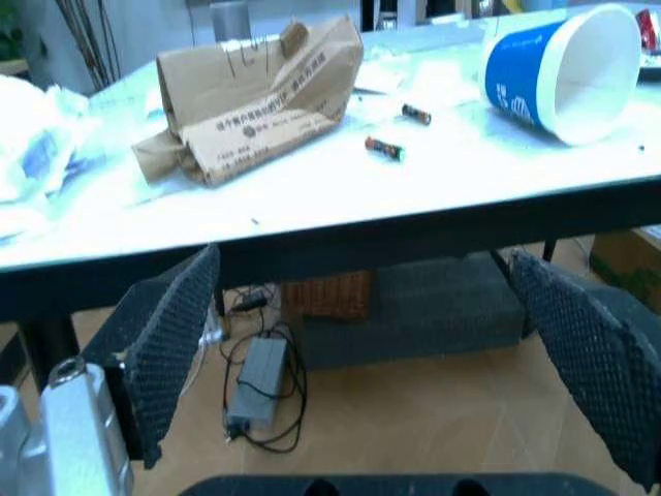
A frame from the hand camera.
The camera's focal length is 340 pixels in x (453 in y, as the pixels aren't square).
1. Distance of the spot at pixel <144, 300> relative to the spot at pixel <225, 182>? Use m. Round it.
That's roughly 0.23 meters.
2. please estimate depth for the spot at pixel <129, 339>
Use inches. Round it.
Approximately 3 inches.
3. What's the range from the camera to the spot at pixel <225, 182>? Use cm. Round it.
The spot at pixel <225, 182> sits about 31 centimeters away.
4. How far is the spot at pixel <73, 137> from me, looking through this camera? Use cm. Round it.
Somewhere near 34 centimeters.
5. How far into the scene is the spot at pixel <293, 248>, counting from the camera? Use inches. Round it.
Around 10 inches.
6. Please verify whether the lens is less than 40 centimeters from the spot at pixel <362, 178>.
Yes.
